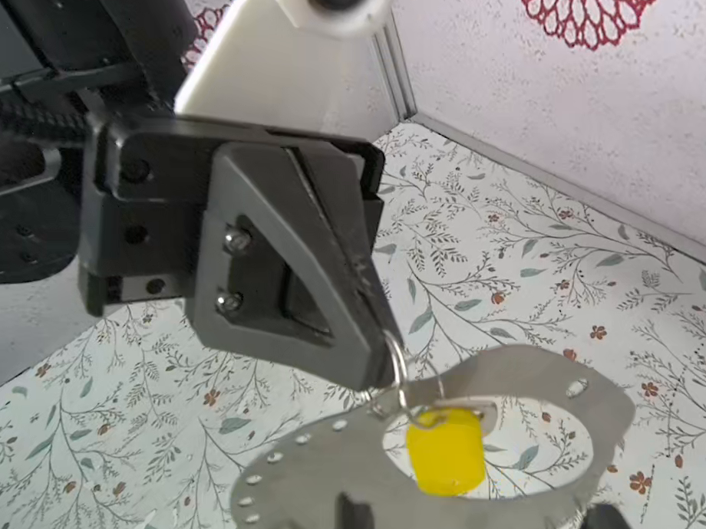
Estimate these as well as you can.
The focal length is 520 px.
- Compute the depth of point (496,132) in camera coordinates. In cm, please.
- Approx. 75.5 cm.
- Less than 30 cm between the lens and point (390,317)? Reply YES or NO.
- YES.
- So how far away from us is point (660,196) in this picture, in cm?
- Approx. 54.4 cm.
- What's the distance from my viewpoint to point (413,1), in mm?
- Approx. 754 mm.
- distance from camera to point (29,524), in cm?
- Approx. 58.9 cm.
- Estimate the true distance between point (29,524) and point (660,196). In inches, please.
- Approx. 28.4 in.
